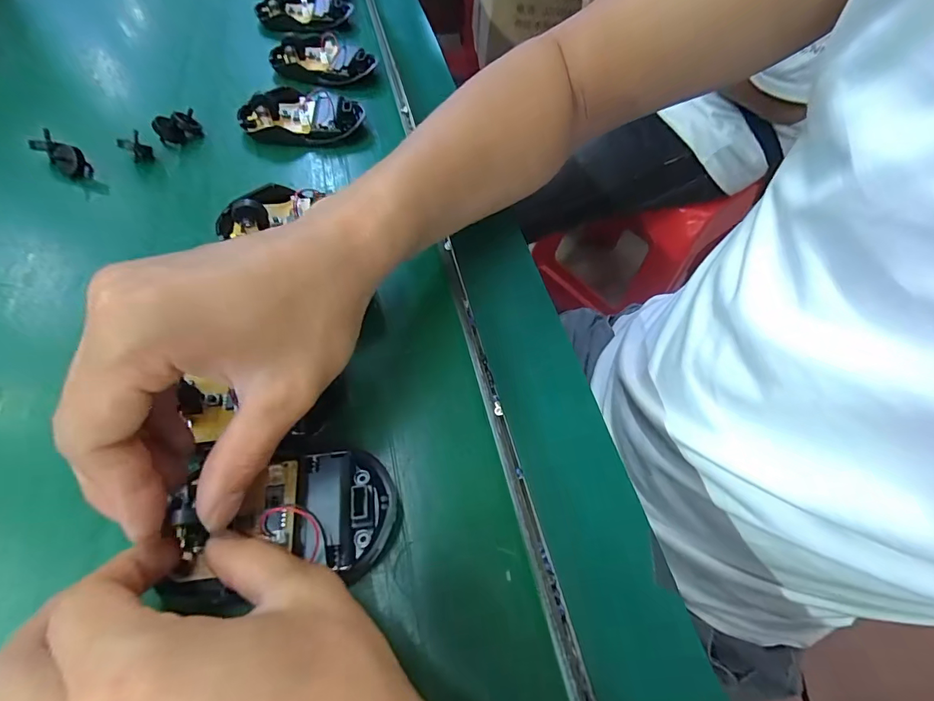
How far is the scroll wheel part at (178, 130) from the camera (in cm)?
32.5
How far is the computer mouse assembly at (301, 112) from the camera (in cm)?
34.0
